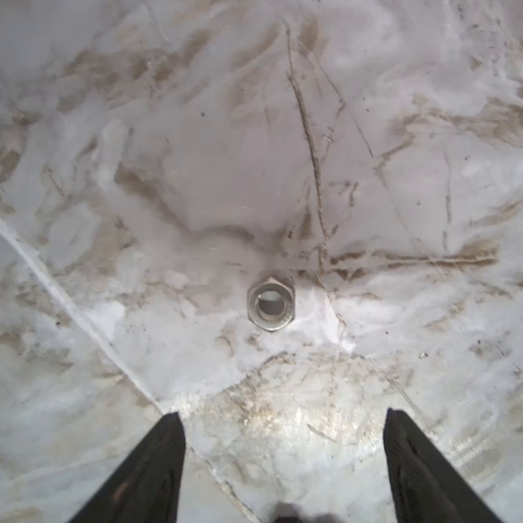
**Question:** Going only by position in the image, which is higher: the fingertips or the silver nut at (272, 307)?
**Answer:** the silver nut at (272, 307)

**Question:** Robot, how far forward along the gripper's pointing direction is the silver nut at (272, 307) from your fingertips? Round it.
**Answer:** 0.07 metres

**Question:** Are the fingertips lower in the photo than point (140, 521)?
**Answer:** no

